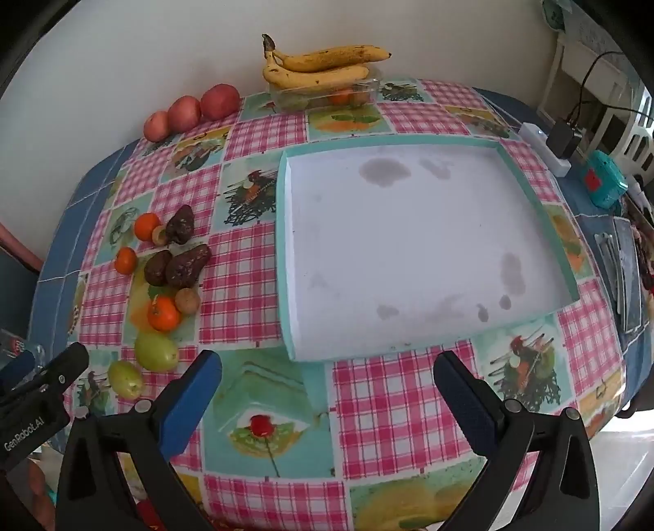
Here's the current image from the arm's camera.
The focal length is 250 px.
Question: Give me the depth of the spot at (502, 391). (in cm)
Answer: Approx. 16.5 cm

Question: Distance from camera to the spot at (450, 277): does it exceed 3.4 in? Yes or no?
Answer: Yes

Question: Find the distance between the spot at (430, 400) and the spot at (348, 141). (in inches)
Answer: Approx. 11.0 in

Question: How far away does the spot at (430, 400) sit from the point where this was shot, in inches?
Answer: Approx. 6.8 in

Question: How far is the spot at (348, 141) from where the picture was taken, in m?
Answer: Approx. 0.261 m

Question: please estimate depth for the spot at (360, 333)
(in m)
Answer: Approx. 0.202 m

